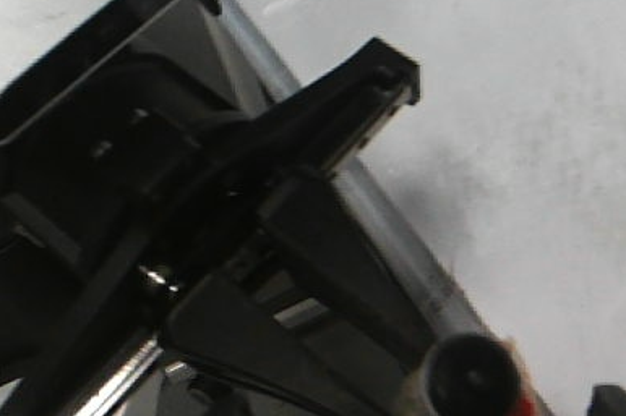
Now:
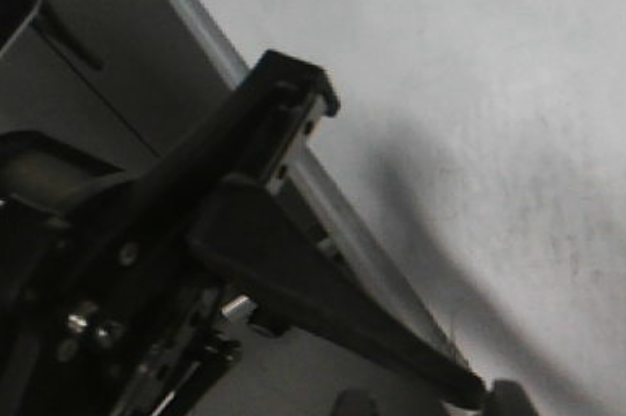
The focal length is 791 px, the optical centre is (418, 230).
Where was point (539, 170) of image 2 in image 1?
[561, 99]
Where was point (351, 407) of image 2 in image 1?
on the gripper
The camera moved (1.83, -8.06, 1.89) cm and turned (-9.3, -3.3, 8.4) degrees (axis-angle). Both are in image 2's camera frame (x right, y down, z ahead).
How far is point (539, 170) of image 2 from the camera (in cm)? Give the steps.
In image 1: (561, 99)
Lens distortion: small
With the camera's turn undone = (561, 99) rotated by (9.3, 3.3, -8.4) degrees = (584, -64)
Parallax in y = -64 - 170 = -234 px
Pixels from centre = -64 - 230 = -294 px
Depth = (focal length * move down - pixels from centre * move ahead) / parallax = (791 * (-8.06) - (-294) * 1.89) / (-234) = (-6375.46 - (-555.66)) / (-234) = -5819.8 / (-234) = 24.9 cm
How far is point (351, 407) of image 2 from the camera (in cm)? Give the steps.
In image 1: it moves with the camera, so can't triangulate
Estimated depth: about 10.4 cm
